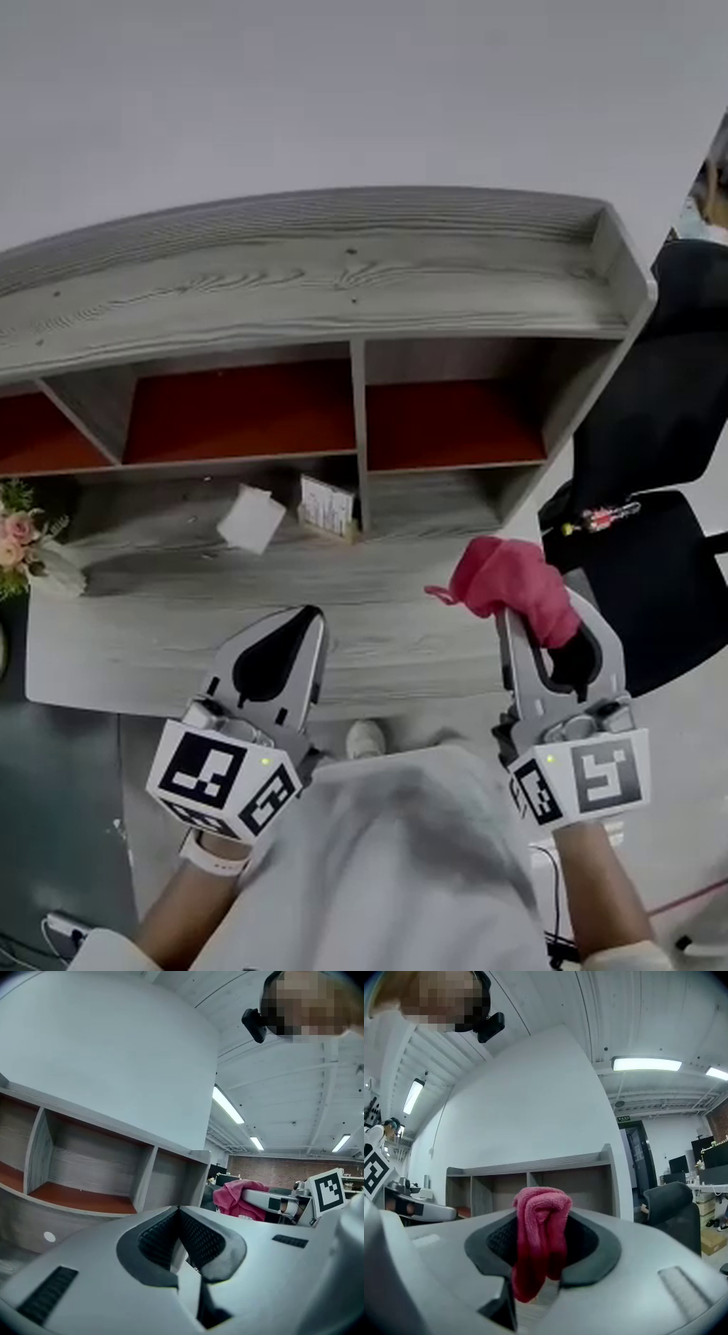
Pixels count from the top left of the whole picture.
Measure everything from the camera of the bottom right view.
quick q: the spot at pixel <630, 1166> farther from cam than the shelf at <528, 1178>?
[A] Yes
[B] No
[A]
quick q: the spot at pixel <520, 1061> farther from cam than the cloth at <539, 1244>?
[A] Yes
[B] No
[A]
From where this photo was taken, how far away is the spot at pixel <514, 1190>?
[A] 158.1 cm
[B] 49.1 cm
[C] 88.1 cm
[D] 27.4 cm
[B]
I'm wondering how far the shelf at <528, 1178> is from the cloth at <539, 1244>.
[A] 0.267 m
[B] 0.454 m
[A]
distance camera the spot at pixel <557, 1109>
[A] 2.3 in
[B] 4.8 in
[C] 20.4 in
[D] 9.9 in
[C]
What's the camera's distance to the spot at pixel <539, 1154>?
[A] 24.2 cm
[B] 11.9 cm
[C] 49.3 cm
[C]
